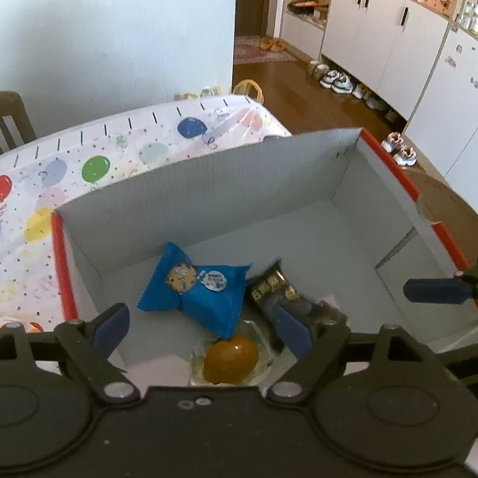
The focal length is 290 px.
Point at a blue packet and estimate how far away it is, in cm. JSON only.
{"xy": [195, 289], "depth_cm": 21.6}
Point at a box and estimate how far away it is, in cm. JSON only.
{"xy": [172, 195], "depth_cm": 21.2}
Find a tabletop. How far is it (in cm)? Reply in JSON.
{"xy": [20, 195], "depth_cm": 31.6}
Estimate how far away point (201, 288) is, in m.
0.22
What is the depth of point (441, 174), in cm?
121.5
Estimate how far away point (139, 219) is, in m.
0.22
